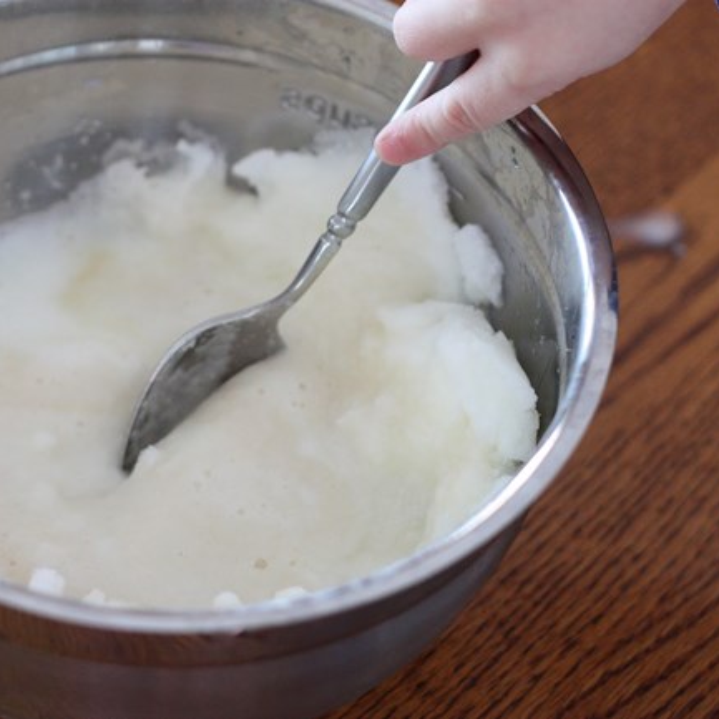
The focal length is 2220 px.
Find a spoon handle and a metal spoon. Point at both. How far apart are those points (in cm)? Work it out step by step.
Spoon handle: at (366, 185), depth ≈ 53.0 cm
Metal spoon: at (261, 319), depth ≈ 56.9 cm
Gap in the image plane ≈ 3.9 cm
Depth gap = 56.9 − 53.0 = 3.9 cm
Straight-line distance = √(gap in the image plane² + depth gap²) = √(3.9² + 3.9²) = 5.5 cm
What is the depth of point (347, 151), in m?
0.588
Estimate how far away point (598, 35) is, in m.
0.479
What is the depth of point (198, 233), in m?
0.608
